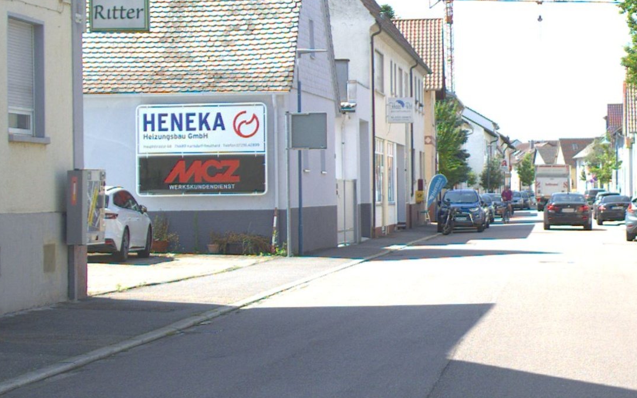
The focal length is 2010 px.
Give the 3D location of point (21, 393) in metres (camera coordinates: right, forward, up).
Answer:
(-2.41, 16.39, -1.57)

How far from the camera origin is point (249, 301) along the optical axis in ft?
93.4

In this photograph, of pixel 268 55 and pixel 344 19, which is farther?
pixel 344 19

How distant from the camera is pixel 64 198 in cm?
2694

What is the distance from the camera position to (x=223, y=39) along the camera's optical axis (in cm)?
4850

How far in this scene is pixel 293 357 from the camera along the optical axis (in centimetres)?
1912

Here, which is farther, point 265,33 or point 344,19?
point 344,19

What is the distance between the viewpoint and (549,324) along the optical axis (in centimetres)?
2289

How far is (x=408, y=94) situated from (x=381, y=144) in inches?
277

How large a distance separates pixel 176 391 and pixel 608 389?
3422 mm

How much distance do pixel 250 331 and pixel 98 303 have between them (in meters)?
4.78

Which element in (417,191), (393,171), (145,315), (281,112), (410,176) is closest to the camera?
(145,315)

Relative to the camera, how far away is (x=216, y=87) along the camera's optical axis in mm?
47323

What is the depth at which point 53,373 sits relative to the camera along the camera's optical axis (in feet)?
57.8

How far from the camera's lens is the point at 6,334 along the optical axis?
21869 millimetres

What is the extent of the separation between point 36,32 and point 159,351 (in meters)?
7.36

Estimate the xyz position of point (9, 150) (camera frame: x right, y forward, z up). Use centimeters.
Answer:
(-376, 2454, 58)

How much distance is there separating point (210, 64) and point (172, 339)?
86.1ft

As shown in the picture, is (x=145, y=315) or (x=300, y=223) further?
(x=300, y=223)

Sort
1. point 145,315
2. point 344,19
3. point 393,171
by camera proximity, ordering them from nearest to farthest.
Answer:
point 145,315 → point 344,19 → point 393,171

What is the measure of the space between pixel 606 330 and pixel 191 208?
26679 mm

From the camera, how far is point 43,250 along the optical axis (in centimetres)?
2582

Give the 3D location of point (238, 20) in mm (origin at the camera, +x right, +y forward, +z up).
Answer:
(-1951, 48799, 4293)
